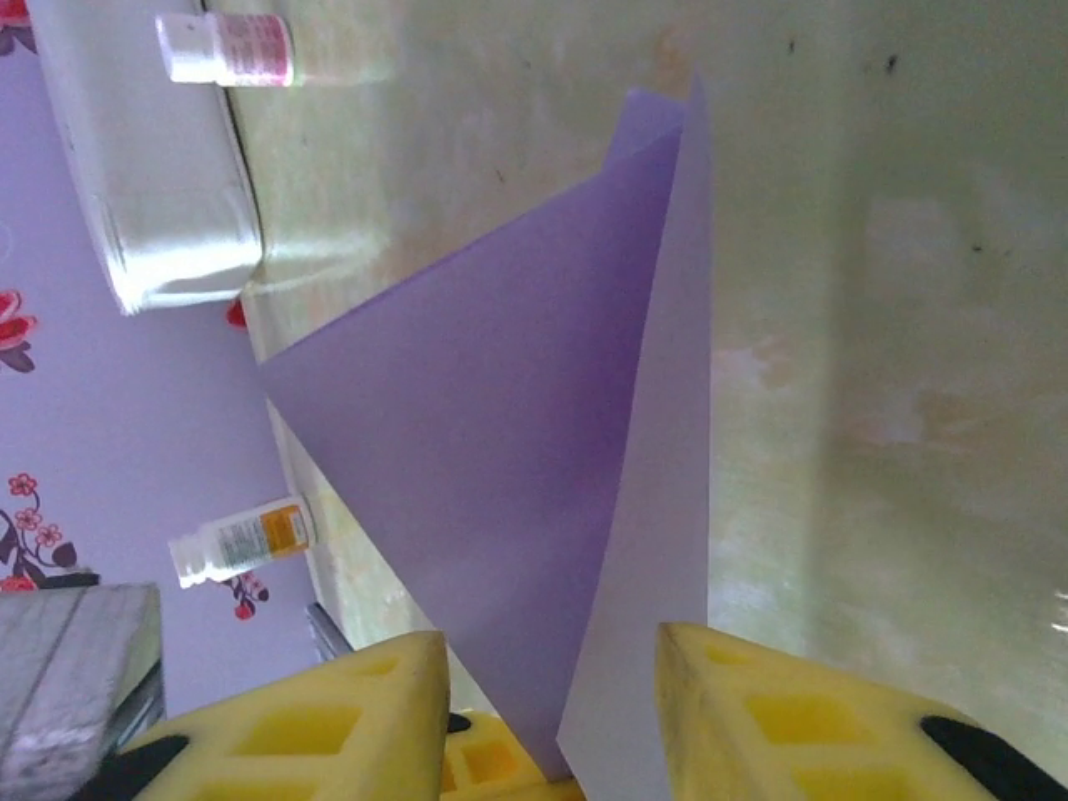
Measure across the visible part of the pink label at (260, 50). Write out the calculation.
Real span ≈ 2.9 cm
Edge pixels: (222, 50), (291, 50)
Apparent span = 291 - 222 = 69 px
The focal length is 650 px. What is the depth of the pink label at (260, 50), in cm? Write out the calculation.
Depth = focal length × real span / apparent span = 650 × 2.9 / 69 = 27.3 cm
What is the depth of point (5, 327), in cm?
55.2
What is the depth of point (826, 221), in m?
0.102
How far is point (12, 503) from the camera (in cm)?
56.2
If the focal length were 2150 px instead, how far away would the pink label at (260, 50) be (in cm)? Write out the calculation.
Depth = focal length × real span / apparent span = 2150 × 2.9 / 69 = 90.4 cm
